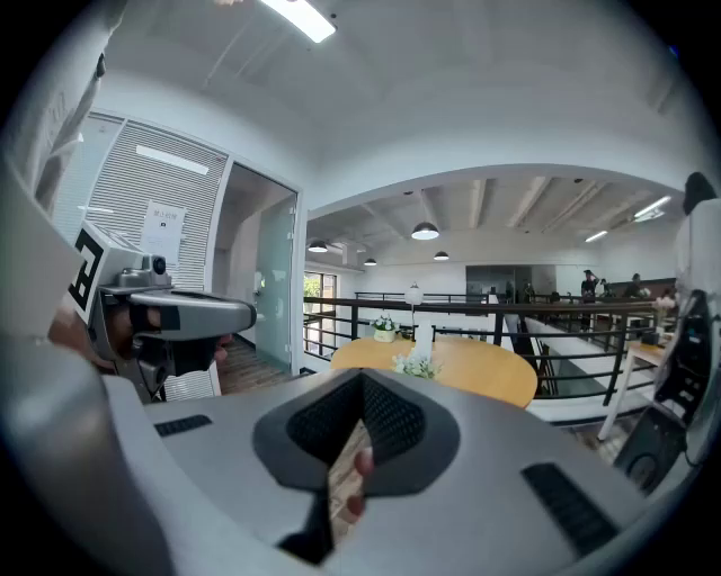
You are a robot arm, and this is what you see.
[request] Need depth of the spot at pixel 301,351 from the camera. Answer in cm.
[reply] 183.9 cm
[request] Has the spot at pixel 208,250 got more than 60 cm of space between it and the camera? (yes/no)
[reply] yes
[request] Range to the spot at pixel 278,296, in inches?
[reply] 73.4 in
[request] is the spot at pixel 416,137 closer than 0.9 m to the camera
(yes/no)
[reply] no
